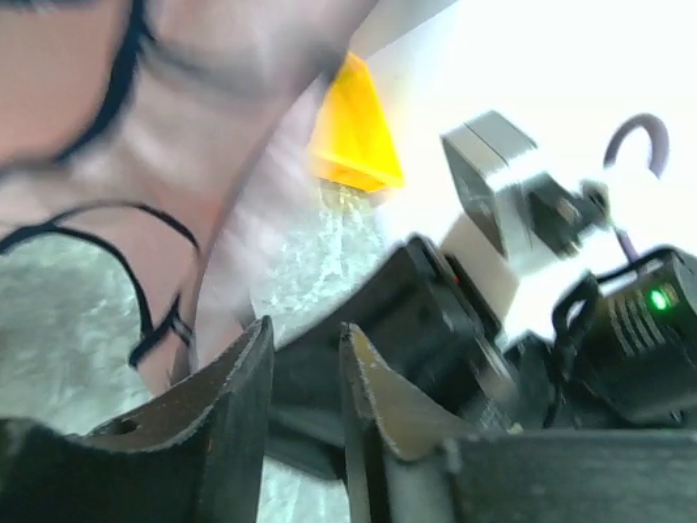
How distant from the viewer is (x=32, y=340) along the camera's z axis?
12.73 inches

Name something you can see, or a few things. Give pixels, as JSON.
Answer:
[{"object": "underwear", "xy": [81, 85]}]

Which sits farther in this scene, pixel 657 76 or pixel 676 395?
pixel 657 76

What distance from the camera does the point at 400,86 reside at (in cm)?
92.5

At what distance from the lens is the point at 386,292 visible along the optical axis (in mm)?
204

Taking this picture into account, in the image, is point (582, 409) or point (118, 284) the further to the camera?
point (118, 284)

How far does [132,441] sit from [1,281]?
324mm

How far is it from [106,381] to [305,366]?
0.226m

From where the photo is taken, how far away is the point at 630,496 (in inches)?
1.24

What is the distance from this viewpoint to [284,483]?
0.475 m

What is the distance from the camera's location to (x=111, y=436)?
66 millimetres

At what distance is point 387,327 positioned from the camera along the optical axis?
19.6 cm

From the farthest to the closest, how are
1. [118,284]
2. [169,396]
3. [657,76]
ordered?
[657,76], [118,284], [169,396]

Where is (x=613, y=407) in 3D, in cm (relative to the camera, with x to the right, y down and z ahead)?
(11.3, 6.2, 21.9)

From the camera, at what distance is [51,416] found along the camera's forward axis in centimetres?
31.7

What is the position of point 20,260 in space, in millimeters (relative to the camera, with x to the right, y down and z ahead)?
(-222, -1, 335)

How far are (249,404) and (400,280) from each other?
108 mm
